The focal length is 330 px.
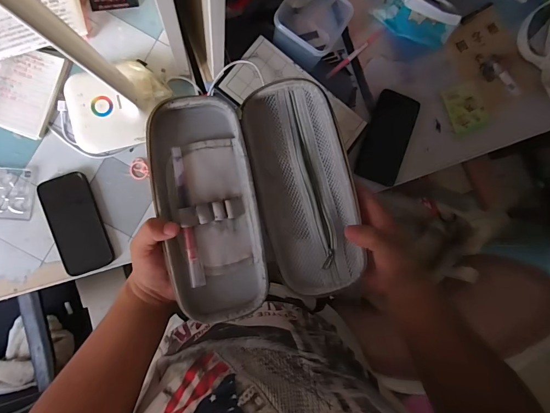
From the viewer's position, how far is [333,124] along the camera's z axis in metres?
0.348

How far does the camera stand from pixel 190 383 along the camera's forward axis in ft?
0.983

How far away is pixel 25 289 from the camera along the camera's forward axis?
0.513 meters

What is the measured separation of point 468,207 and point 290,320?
25.80 inches

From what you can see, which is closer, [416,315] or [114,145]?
[416,315]

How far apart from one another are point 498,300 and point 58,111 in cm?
89.5

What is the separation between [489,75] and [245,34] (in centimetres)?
48.3

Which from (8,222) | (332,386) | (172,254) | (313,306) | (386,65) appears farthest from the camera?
(386,65)

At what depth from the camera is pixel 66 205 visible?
0.519 metres

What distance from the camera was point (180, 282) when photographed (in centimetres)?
32.7

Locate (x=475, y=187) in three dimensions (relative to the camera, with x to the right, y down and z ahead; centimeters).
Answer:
(47.9, -4.6, 81.9)

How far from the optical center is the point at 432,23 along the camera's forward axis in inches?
24.31

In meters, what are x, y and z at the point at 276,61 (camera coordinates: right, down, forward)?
(0.001, -0.240, 0.547)

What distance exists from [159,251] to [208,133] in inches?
5.13

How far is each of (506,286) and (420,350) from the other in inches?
16.15

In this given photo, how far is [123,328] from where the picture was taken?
330 millimetres

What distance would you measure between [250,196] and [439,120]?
480mm

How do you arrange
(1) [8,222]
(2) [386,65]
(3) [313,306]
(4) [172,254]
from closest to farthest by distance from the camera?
(4) [172,254] < (3) [313,306] < (1) [8,222] < (2) [386,65]

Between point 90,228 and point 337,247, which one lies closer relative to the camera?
point 337,247

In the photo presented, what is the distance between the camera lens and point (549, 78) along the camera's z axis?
68.8 cm

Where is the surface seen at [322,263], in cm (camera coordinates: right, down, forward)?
(5.2, 6.3, 37.0)

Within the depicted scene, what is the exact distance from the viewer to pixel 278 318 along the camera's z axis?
0.391 metres

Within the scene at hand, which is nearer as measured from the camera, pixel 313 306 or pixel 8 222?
pixel 313 306
